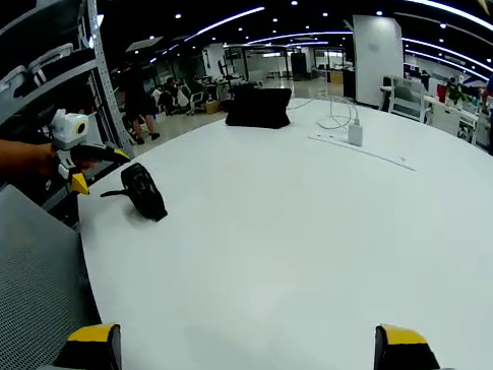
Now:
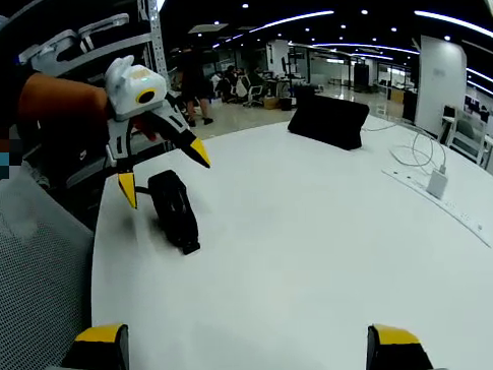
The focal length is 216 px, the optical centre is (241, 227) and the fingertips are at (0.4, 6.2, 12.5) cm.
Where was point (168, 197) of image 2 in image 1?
[138, 179]
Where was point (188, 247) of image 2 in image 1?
[159, 215]
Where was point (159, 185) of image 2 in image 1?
[130, 174]
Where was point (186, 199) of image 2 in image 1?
[152, 182]
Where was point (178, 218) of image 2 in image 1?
[149, 196]
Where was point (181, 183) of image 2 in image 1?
[146, 171]
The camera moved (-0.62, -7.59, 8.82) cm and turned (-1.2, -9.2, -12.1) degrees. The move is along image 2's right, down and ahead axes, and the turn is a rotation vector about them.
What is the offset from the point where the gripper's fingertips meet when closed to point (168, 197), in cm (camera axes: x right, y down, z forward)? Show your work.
Same point in image 1: (138, 179)
Lens distortion: too large to triangulate
Depth ≈ 25.3 cm
Right of the camera ≈ -9.0 cm
Down from the camera ≈ -3.6 cm
From the fingertips = (right, down, depth) - fingertips = (-9.0, -3.6, 25.3) - (0.4, 6.2, 12.5) = (-9.4, -9.8, 12.8) cm
Would the fingertips close on that exact spot? no
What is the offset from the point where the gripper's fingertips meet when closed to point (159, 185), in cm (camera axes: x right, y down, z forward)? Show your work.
Same point in image 1: (130, 174)
Lens distortion: too large to triangulate
Depth ≈ 25.8 cm
Right of the camera ≈ -10.5 cm
Down from the camera ≈ -5.3 cm
From the fingertips = (right, down, depth) - fingertips = (-10.5, -5.3, 25.8) - (0.4, 6.2, 12.5) = (-10.9, -11.5, 13.3) cm
Would the fingertips close on that exact spot? no
